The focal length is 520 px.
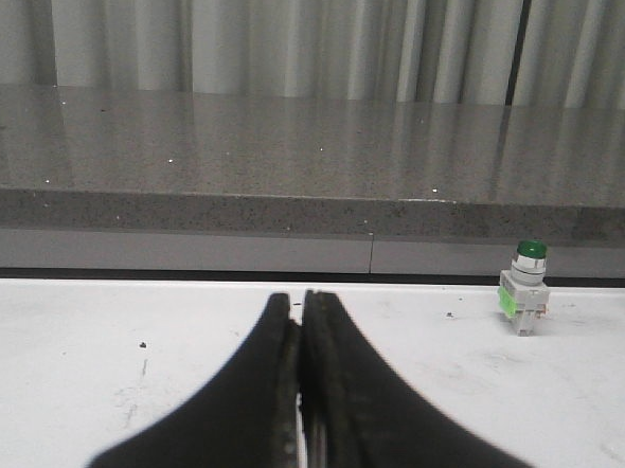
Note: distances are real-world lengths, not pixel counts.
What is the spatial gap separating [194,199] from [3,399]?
0.736ft

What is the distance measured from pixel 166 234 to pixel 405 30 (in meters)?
0.755

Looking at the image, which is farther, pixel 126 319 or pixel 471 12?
pixel 471 12

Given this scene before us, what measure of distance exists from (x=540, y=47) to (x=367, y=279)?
79.8 cm

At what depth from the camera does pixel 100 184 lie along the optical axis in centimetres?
51.1

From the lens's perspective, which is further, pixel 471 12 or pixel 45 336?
pixel 471 12

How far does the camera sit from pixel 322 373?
90 millimetres

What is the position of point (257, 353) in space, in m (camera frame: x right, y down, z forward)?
(-0.010, 0.021, 0.093)

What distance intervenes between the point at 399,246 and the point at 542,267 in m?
0.142

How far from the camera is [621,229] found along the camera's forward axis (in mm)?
539

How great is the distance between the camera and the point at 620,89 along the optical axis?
3.706 feet

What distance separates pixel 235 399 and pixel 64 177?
517 mm

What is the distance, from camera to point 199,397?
0.076 meters

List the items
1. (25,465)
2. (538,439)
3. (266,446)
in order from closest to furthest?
(266,446)
(25,465)
(538,439)

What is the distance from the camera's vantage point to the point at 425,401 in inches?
3.03

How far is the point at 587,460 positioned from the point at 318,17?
938 mm

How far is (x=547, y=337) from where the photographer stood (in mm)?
478

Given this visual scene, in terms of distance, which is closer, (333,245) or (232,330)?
(232,330)

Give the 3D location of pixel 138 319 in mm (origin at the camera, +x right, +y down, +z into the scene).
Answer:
(-156, 76, 469)

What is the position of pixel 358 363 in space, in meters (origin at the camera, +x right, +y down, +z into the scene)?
(0.008, 0.022, 0.088)

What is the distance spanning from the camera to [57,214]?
1.644ft

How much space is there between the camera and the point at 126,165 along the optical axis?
572mm

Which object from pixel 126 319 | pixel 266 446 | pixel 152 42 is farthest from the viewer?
pixel 152 42
